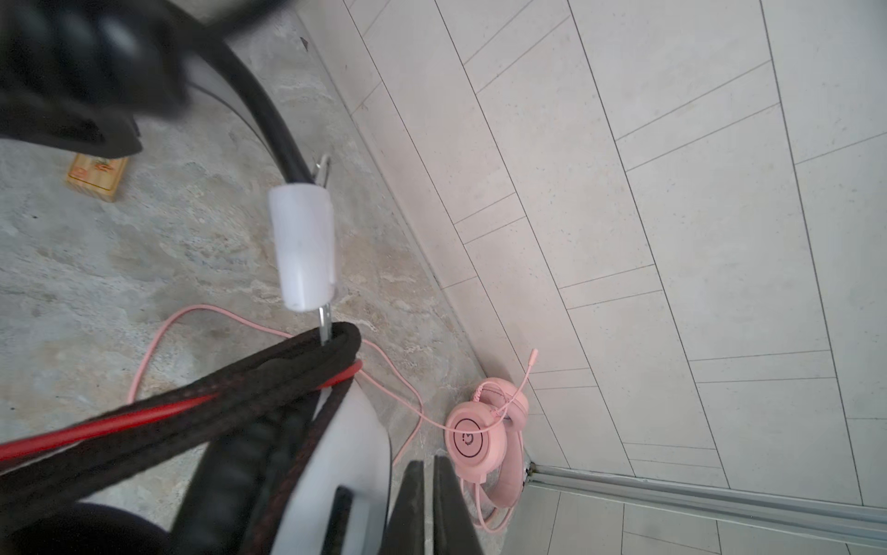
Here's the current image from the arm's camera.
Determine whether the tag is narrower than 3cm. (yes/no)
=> Yes.
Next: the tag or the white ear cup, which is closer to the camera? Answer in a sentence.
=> For the tag versus the white ear cup, closer to the camera is the tag.
